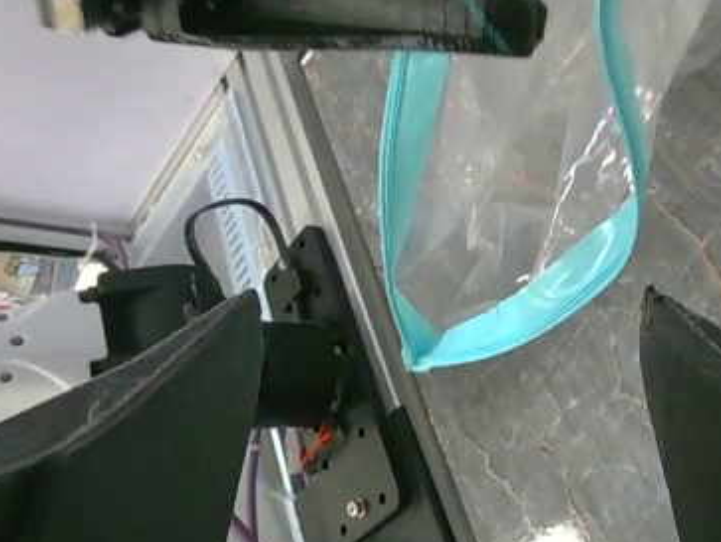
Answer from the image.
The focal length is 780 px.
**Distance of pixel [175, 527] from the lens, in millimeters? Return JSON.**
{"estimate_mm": 110}

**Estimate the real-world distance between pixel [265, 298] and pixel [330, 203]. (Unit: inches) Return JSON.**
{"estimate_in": 3.3}

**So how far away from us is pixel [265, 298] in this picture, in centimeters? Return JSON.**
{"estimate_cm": 56.0}

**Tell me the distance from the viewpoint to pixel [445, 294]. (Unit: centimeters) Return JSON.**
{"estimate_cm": 43.0}

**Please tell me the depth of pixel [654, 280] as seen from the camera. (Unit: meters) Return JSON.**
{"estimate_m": 0.326}

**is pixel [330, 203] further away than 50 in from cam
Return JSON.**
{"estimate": false}

